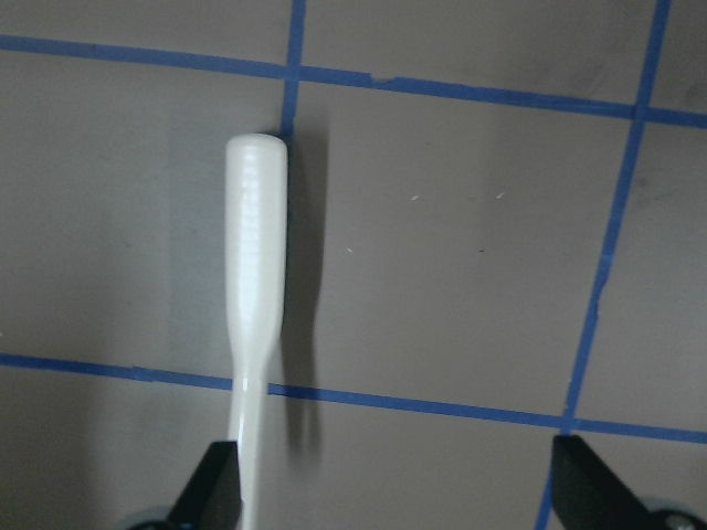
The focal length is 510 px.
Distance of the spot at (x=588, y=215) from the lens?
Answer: About 373 mm
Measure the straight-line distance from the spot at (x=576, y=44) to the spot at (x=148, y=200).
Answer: About 320 mm
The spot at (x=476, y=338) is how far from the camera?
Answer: About 394 mm
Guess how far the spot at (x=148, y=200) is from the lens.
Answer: About 375 mm
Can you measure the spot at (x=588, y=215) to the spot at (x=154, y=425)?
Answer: About 372 mm
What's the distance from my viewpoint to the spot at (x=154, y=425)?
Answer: About 413 mm
